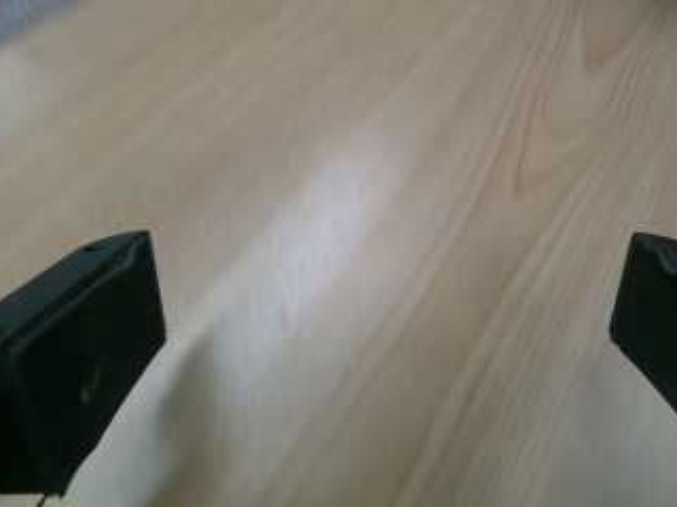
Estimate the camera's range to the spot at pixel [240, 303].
~123 mm.
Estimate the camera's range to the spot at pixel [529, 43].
~177 mm.
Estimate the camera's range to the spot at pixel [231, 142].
~147 mm.
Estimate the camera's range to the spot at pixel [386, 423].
~111 mm.
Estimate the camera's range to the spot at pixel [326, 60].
~166 mm.
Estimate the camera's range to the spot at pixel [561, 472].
~107 mm.
